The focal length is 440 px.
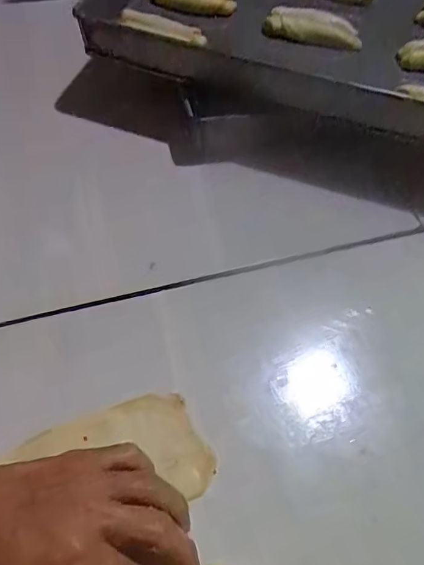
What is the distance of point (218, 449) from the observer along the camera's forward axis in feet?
1.480

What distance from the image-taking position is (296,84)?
433 millimetres

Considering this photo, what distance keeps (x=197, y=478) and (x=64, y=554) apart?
0.366 ft

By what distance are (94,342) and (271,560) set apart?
9.20 inches

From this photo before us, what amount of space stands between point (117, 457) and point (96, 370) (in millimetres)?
135

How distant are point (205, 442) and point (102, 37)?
41.0cm

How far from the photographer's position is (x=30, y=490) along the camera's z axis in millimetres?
255

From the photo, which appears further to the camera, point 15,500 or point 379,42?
point 379,42

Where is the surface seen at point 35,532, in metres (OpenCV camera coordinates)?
(-0.096, 0.136, 0.239)

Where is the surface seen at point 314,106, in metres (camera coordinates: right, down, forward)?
(0.102, -0.174, 0.441)

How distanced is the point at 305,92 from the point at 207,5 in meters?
0.205

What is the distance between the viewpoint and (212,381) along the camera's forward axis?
0.445m

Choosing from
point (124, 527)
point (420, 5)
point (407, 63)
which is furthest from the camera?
point (420, 5)

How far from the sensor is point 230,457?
1.491 ft

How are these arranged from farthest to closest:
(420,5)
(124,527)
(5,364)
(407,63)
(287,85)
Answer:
(420,5)
(407,63)
(287,85)
(5,364)
(124,527)

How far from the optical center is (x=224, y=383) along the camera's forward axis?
1.467 ft

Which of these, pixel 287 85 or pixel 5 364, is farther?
pixel 287 85

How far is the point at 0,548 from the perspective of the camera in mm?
233

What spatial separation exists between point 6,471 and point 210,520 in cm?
24.4

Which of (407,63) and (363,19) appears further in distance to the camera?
(363,19)

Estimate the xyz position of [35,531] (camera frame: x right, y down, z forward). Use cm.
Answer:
(-9.6, 13.6, 23.9)

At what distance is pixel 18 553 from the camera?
23.2cm

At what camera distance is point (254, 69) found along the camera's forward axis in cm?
43.1
